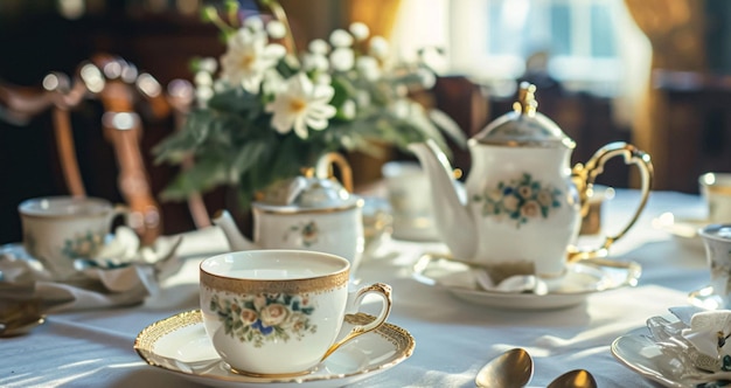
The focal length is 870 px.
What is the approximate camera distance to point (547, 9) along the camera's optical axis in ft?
16.4

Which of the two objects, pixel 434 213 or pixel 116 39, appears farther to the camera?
pixel 116 39

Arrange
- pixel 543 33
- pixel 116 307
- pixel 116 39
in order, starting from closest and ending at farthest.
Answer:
pixel 116 307 < pixel 116 39 < pixel 543 33

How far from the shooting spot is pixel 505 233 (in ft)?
3.32

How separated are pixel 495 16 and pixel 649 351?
15.2 ft

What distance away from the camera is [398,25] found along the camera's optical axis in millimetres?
5254

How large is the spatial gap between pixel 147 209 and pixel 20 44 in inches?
109

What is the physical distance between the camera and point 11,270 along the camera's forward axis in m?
1.03

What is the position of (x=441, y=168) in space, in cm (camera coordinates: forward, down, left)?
(105, -3, -9)

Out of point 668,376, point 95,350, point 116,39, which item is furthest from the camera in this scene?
point 116,39

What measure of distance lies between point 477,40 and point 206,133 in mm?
4297

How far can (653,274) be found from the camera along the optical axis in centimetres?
116

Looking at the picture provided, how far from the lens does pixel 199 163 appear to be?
51.0 inches

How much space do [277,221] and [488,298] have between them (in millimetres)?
257

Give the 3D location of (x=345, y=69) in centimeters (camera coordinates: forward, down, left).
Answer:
(137, -19, 3)

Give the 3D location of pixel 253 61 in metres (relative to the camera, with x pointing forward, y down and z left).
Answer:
(1.23, -0.19, 0.16)

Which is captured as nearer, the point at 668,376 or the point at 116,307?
the point at 668,376

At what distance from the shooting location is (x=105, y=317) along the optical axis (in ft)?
3.08

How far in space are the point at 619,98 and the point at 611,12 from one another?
23.8 inches

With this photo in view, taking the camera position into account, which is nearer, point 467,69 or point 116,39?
point 116,39

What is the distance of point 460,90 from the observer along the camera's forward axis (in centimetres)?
262

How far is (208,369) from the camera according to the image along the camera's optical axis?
0.71 metres

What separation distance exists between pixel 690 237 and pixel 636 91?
3.43 metres
